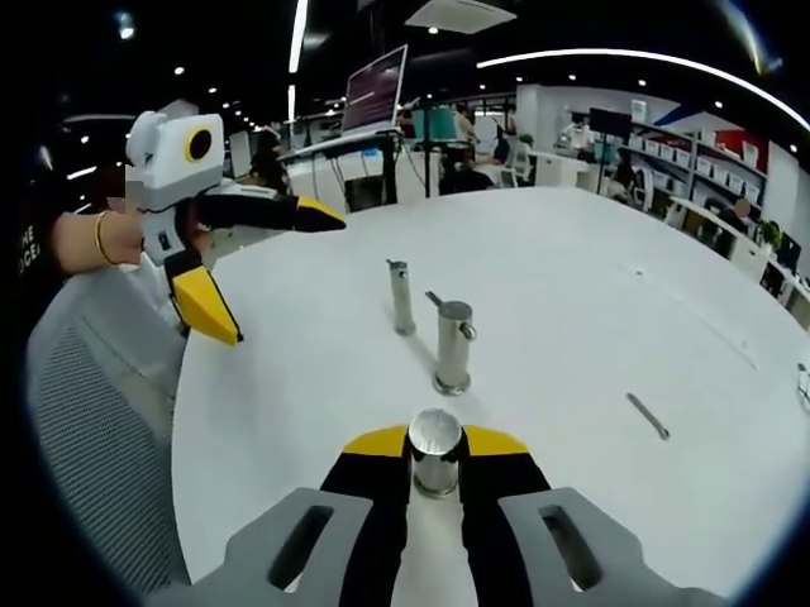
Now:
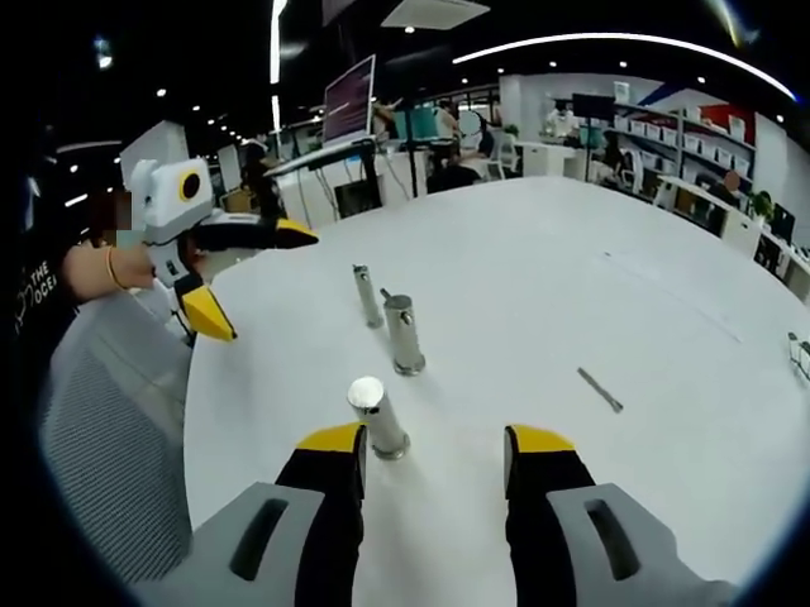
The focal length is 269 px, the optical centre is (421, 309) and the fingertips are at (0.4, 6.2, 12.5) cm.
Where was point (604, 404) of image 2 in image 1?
[652, 431]
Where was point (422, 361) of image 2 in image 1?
[467, 379]
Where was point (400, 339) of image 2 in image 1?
[451, 354]
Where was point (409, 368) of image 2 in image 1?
[452, 387]
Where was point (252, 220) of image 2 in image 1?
[268, 195]
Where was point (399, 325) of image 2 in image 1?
[455, 338]
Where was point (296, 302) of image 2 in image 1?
[312, 297]
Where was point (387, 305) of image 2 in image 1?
[441, 313]
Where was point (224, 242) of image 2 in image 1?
[232, 217]
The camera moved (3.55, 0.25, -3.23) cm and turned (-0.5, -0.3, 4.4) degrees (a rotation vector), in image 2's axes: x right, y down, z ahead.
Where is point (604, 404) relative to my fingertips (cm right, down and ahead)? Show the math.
Same point in image 1: (652, 431)
Lens distortion: too large to triangulate
Depth by eye ≈ 16.0 cm
Right of the camera ≈ 13.9 cm
Down from the camera ≈ 7.3 cm
Offset = (right, down, depth) - fingertips = (13.9, 7.3, 16.0) - (0.4, 6.2, 12.5) = (13.5, 1.1, 3.5) cm
Between the fingers? no
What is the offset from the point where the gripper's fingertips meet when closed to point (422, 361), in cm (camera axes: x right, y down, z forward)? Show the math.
Same point in image 1: (467, 379)
Lens distortion: small
Without the rotation = (467, 379) rotated by (0.5, 0.3, -4.4) degrees = (473, 373)
Parallax in x = 473 - 422 = 51 px
Pixels from centre = 473 - 421 = 52 px
Depth = (focal length * move right - pixels from centre * move ahead) / parallax = (269 * 3.55 - 52 * (-3.23)) / 51 = (954.95 - (-167.96)) / 51 = 1122.91 / 51 = 22.0 cm
Right of the camera = (x - centre x) * depth / focal length = (422 - 421) * 22.0 / 269 = 0.1 cm
Down from the camera = (y - centre y) * depth / focal length = (361 - 309) * 22.0 / 269 = 4.3 cm
Offset = (right, down, depth) - fingertips = (0.1, 4.3, 22.0) - (0.4, 6.2, 12.5) = (-0.3, -1.9, 9.5) cm
Between the fingers? no
